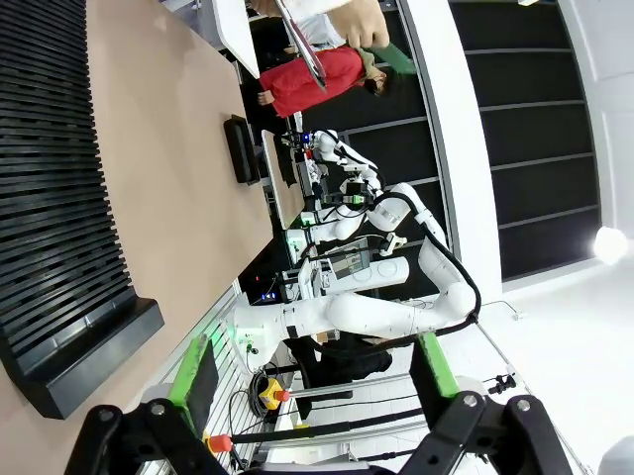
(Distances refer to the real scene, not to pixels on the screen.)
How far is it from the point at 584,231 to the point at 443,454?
6421 millimetres

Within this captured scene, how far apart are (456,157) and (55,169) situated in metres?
4.880

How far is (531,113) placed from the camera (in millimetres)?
4376

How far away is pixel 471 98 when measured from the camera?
4.302m

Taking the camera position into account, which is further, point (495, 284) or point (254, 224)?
point (495, 284)

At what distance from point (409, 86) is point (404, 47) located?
1.865 feet

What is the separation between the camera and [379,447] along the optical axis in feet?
9.231

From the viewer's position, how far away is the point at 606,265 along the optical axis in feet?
15.142

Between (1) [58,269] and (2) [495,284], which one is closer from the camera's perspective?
(1) [58,269]

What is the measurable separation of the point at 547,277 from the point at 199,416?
239.93 inches

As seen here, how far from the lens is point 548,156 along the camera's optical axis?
178.04 inches

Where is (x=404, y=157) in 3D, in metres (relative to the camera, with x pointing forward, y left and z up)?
(4.855, -1.238, 1.196)

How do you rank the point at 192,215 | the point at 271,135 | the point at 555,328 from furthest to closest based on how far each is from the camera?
1. the point at 555,328
2. the point at 271,135
3. the point at 192,215

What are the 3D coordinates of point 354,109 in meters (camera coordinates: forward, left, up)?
(4.734, -0.521, 1.853)

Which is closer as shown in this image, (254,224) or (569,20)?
(254,224)

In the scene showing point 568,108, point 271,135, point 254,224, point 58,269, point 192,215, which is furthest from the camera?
point 568,108

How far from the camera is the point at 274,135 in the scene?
7.404 feet

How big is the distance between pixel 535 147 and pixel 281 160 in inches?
166.20

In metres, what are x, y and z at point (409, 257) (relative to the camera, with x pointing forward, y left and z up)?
(5.183, -1.373, -0.220)

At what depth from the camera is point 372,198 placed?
1.125 metres

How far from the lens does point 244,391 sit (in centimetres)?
98.2

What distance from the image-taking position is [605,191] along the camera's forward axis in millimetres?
4358

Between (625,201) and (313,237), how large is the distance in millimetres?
5036
